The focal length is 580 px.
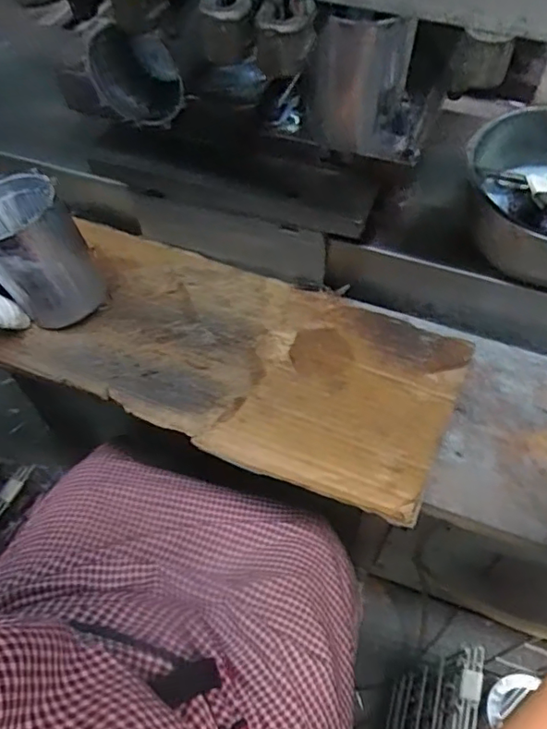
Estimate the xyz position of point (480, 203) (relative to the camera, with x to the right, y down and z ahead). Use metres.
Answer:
(0.186, -0.142, 0.535)

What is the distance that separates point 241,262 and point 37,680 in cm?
46.4

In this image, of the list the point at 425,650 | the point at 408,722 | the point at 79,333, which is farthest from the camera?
the point at 425,650

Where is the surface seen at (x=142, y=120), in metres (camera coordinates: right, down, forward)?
(-0.129, -0.239, 0.608)

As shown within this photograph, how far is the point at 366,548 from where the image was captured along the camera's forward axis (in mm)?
1001

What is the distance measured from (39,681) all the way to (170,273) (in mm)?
446

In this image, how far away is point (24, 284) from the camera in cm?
54.7

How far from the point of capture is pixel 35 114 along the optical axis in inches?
28.53

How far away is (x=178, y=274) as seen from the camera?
2.096 feet

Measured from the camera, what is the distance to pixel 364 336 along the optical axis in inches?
22.78

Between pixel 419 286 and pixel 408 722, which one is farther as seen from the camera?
pixel 408 722

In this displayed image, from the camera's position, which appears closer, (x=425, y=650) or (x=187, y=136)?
(x=187, y=136)

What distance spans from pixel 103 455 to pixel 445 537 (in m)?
0.51

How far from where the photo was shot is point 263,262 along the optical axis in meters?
0.63

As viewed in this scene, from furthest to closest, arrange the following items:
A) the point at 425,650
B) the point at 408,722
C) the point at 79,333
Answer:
the point at 425,650 → the point at 408,722 → the point at 79,333

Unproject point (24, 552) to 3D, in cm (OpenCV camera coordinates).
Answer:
(-25.9, 19.6, 58.8)

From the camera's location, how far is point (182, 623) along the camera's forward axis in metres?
0.52

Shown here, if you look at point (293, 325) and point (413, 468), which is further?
point (293, 325)

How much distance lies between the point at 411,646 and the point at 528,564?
390 millimetres

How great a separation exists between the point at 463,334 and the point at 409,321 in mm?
56

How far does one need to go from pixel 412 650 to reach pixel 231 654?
0.73 metres

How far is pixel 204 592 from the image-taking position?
0.56 meters

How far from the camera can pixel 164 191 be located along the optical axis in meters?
0.62
